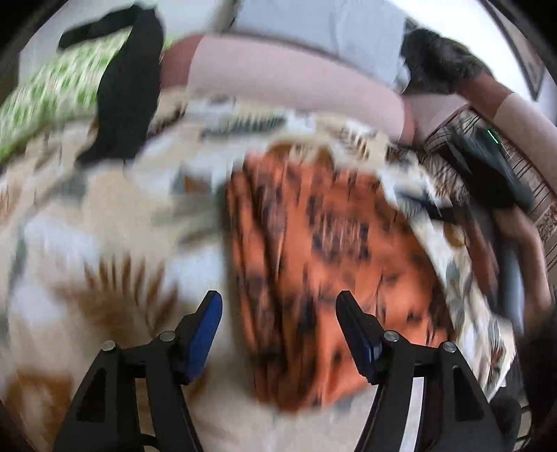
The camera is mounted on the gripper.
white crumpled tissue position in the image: Not in the image.
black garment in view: Yes.
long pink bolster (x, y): (288, 76)
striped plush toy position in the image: Not in this picture.
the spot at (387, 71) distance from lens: 481 millimetres.
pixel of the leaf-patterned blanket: (104, 243)
